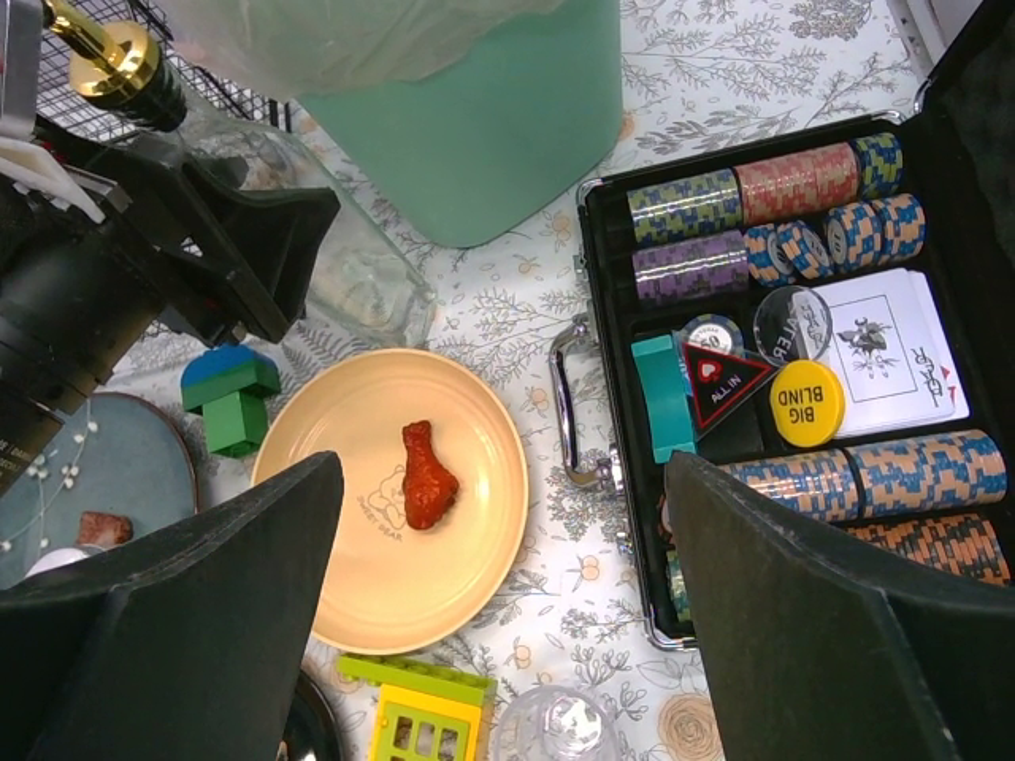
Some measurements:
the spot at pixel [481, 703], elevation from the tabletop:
32 millimeters
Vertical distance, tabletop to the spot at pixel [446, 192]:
84 millimeters
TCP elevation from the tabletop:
263 millimeters
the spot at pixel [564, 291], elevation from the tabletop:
0 millimeters
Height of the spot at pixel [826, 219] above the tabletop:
28 millimeters
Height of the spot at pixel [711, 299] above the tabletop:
26 millimeters
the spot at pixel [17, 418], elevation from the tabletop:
247 millimeters
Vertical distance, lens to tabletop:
407 millimeters
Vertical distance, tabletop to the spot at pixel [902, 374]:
29 millimeters
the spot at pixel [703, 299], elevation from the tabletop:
26 millimeters
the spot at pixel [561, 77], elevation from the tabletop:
115 millimeters
